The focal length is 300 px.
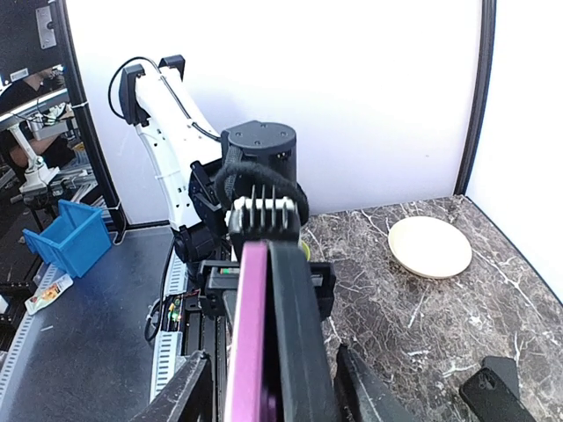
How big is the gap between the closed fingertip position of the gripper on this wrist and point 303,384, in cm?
3.1

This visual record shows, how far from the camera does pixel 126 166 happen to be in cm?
68.0

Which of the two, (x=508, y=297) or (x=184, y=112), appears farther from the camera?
(x=508, y=297)

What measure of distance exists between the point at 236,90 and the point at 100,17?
0.350 meters

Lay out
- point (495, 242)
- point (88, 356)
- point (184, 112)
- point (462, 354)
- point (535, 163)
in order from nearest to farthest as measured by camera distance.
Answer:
point (184, 112) → point (462, 354) → point (88, 356) → point (535, 163) → point (495, 242)

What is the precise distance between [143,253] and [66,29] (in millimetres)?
554

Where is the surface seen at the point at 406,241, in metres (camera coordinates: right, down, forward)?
(0.306, 0.068, 0.647)

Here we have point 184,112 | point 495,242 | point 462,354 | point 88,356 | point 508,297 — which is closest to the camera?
point 184,112

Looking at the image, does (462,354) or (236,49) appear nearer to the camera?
(462,354)

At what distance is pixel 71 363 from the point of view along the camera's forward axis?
0.429 m

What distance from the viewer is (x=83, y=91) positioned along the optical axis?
1.805 feet

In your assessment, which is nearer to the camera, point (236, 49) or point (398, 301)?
point (398, 301)

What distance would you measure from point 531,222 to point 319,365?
2.577 ft

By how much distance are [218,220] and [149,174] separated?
48.2cm

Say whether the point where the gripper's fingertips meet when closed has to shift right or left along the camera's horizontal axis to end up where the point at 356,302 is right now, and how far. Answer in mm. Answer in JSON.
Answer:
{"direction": "right", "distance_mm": 155}

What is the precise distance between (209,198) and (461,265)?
1.746 ft

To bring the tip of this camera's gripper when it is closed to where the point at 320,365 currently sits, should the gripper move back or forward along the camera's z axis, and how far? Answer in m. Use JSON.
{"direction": "back", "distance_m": 0.023}

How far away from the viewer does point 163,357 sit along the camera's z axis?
0.455 meters

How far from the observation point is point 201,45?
0.551 m

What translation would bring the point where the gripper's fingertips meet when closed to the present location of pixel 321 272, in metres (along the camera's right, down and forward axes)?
(0.035, -0.007, 0.125)

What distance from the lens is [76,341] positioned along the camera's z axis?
0.470 meters

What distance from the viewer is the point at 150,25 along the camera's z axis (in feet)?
1.660

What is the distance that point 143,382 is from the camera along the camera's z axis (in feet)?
1.355

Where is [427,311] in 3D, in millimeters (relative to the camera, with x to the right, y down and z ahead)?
(289, 187, 494)

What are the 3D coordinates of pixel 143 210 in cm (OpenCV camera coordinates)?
(-34.6, -0.3, 75.6)

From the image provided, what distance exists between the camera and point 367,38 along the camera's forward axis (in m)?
0.581

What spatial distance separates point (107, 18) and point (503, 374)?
1004mm
